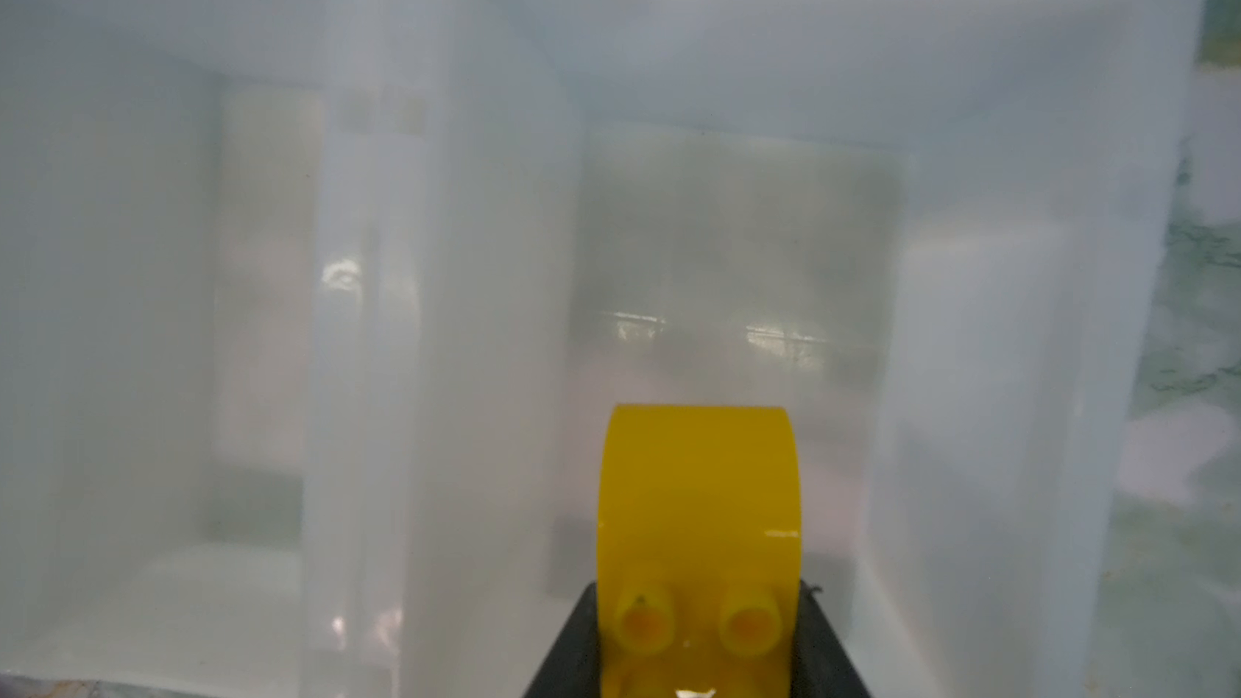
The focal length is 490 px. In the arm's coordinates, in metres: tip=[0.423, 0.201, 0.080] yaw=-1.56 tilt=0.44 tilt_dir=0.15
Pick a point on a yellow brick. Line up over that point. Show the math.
Yellow brick: pixel (699, 570)
Going straight down, the gripper lands at: (682, 609)
Error right in the picture: about 0.003 m
Error up in the picture: about 0.017 m
Picture right, in the arm's axes = (cos(yaw), sin(yaw)) = (cos(-1.56), sin(-1.56)) = (0.011, -1.000)
Picture up, in the arm's axes = (-sin(yaw), cos(yaw)) = (1.000, 0.011)
Move = error right * picture right + error up * picture up = 0.003 * (0.011, -1.000) + 0.017 * (1.000, 0.011) = (0.017, -0.003) m
Goal = tip + move = (0.423, 0.201) + (0.017, -0.003) = (0.440, 0.198) m
Distance to move = sqrt(0.017^2 + (-0.003)^2) = 0.017 m
Lined up to begin with (within 0.02 m)? 0.017 < 0.02, so yes
